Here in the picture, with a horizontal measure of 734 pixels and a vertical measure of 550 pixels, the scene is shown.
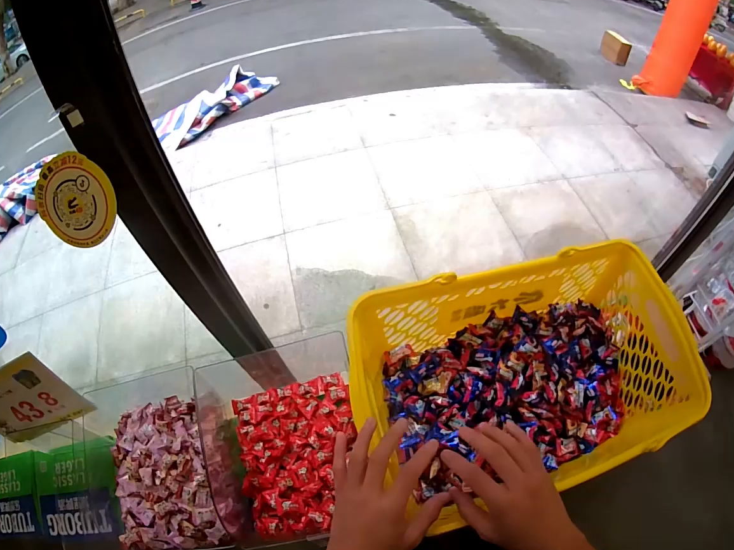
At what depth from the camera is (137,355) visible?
5.692 ft

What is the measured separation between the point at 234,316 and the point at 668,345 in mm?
700

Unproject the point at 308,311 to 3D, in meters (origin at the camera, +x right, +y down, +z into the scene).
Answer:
(-0.284, 0.176, 1.873)

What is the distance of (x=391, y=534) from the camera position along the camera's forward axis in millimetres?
301

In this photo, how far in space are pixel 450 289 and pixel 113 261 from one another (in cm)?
241.9

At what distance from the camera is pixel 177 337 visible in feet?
6.11

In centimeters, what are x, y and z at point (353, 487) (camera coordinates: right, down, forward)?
(-1.7, 20.4, 33.6)

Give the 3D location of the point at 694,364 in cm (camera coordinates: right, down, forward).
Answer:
(46.6, 12.3, 40.0)

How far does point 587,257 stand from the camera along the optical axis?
526 millimetres

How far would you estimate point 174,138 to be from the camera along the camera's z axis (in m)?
3.44

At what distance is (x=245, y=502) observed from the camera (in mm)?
552

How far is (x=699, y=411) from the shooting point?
366mm

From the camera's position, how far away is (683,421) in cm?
36.8

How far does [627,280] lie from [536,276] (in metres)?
0.17

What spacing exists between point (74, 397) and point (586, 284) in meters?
0.96

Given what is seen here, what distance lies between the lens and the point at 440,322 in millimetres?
579

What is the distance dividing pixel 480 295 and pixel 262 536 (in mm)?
523
